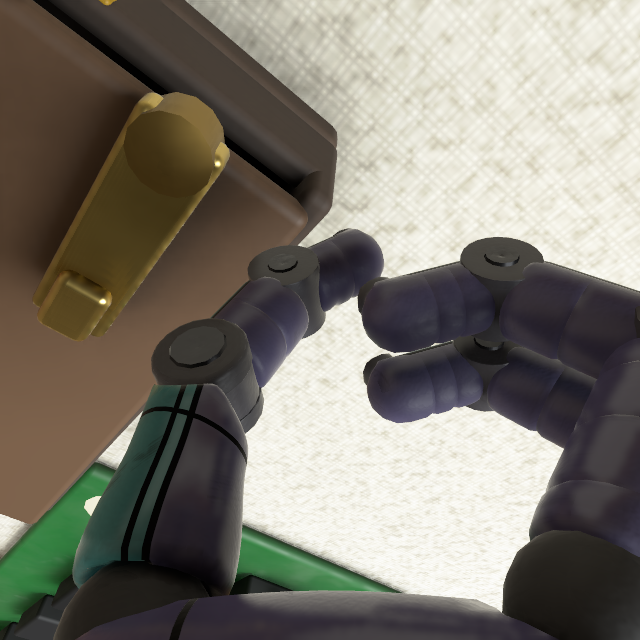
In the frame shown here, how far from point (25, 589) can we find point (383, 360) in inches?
17.06

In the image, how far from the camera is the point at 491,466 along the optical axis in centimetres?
25.1

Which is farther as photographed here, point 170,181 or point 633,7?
point 633,7

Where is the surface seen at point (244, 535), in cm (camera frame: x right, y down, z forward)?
(-4.6, 13.1, 30.3)

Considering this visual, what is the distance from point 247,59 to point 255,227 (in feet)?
0.170

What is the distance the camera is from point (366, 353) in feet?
0.674

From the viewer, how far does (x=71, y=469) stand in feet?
0.596

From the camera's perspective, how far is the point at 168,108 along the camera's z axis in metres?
0.085

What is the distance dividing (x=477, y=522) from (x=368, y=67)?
253 mm

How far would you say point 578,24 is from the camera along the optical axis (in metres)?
0.125

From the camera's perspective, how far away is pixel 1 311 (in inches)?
5.27

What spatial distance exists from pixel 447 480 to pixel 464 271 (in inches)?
8.75

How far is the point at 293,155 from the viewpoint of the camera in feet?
0.385

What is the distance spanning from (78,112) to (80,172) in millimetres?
13

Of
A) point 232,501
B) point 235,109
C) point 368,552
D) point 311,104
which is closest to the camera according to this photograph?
point 232,501

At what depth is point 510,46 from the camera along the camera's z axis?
0.425 ft

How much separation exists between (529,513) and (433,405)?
0.246 metres

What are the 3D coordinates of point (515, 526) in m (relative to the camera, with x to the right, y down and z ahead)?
(0.113, 0.120, 0.288)

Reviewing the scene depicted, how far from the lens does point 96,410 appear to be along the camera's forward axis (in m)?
0.159

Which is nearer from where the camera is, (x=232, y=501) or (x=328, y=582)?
(x=232, y=501)

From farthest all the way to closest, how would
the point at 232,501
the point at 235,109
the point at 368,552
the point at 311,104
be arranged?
the point at 368,552 → the point at 311,104 → the point at 235,109 → the point at 232,501

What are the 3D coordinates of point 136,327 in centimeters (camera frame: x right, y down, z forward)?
(-5.0, 0.2, 13.5)

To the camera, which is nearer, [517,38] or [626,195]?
[517,38]
